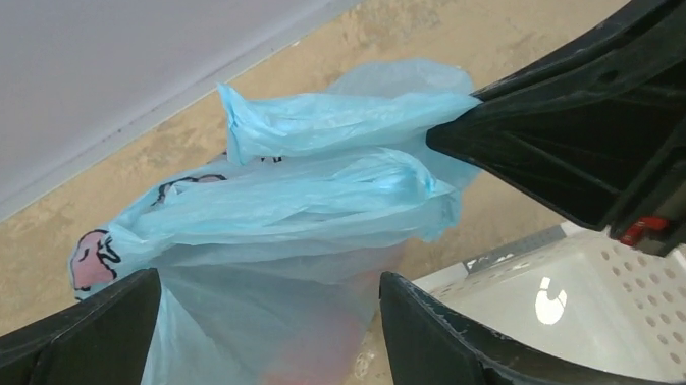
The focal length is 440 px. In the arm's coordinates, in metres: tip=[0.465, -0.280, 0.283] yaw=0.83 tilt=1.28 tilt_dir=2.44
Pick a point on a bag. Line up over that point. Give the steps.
Bag: at (270, 235)
Spot straight below the gripper: (311, 359)
Gap right in the image ≈ -0.004 m
Gap up in the image ≈ 0.026 m
Image right, in the arm's axes = (cos(yaw), sin(yaw)) = (cos(0.83), sin(0.83)) = (0.675, 0.738)
Image up, in the arm's axes = (-sin(yaw), cos(yaw)) = (-0.738, 0.675)
Move = gap right · image right + gap up · image up = -0.004 · (0.675, 0.738) + 0.026 · (-0.738, 0.675) = (-0.022, 0.015) m
Target = tip + move = (0.465, -0.280) + (-0.022, 0.015) = (0.443, -0.265) m
Length of the move = √((-0.022)² + 0.015²) = 0.027 m
Lined up before moving (within 0.02 m)? 0.027 ≥ 0.02, so no
